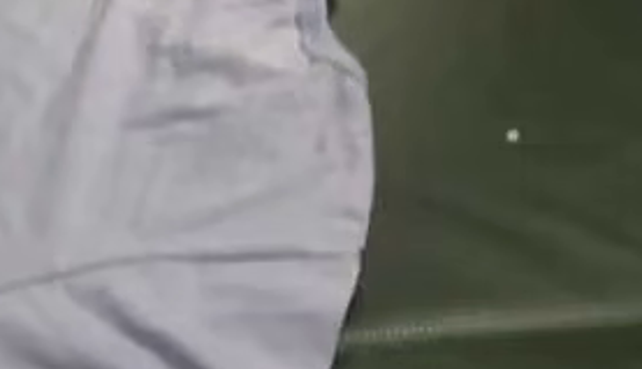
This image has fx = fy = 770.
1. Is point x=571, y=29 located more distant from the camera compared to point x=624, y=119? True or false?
True
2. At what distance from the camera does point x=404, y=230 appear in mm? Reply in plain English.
The depth is 326 mm.
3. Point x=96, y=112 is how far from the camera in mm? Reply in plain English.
Estimated at 394 mm.
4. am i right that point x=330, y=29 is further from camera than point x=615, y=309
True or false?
True
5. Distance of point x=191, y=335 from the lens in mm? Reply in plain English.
Close to 274 mm.
